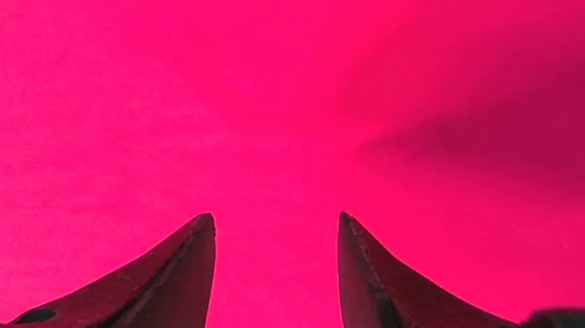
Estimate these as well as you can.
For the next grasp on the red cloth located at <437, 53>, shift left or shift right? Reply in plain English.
Right for the red cloth located at <437, 53>.
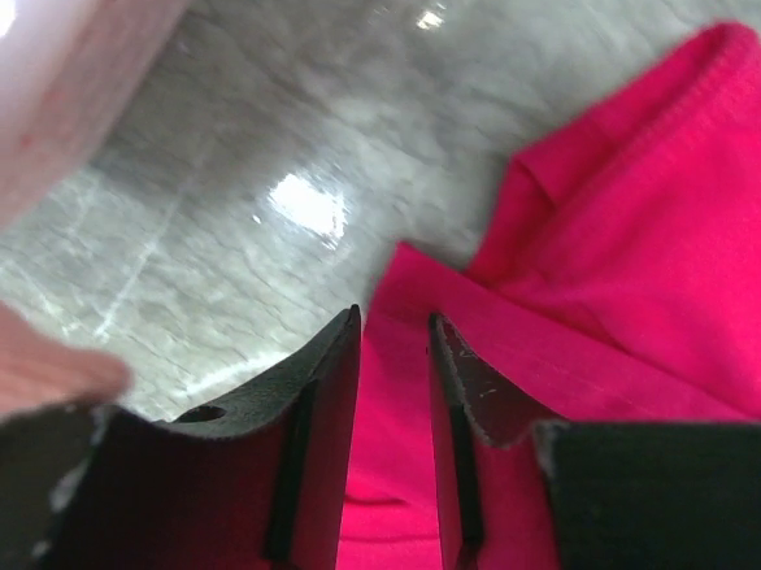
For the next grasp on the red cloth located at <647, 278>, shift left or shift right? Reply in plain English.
Right for the red cloth located at <647, 278>.
